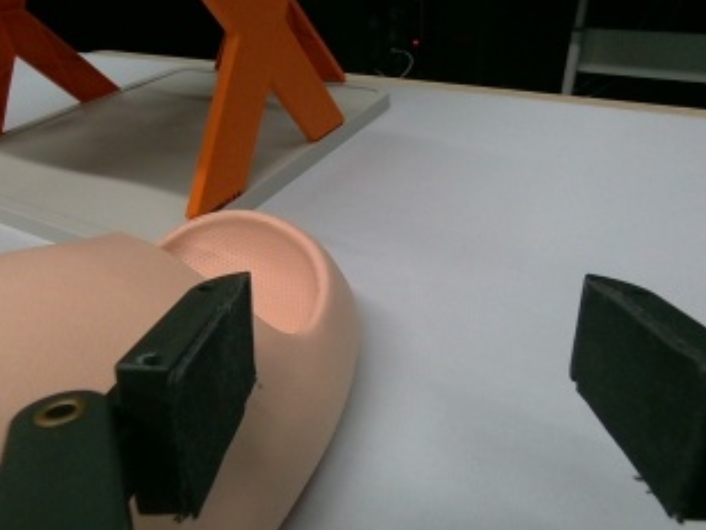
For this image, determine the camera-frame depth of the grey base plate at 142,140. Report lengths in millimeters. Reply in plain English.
355 millimeters or so.
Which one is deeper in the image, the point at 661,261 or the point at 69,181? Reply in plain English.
The point at 69,181 is further away.
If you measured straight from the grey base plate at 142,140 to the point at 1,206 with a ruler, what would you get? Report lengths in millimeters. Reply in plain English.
approx 101 millimeters
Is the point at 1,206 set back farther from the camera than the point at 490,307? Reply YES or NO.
YES
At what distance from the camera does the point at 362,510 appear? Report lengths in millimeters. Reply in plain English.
Somewhere near 143 millimeters.
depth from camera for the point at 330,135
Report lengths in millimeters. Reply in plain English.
I'd say 334 millimeters.
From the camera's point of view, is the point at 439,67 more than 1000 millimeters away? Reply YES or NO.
YES
